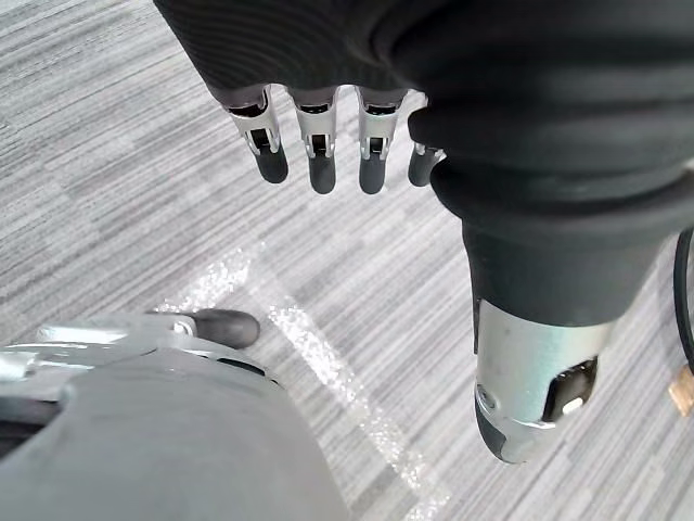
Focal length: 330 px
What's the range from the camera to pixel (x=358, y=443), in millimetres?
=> about 568 millimetres
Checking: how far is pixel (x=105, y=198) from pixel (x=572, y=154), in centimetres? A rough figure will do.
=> about 61 centimetres
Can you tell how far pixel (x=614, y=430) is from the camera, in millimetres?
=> about 784 millimetres
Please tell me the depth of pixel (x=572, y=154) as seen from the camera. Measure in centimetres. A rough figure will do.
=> about 5 centimetres
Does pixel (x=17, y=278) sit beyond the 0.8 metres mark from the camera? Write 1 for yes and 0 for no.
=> 0
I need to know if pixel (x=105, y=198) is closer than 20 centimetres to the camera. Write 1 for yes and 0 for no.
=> 0
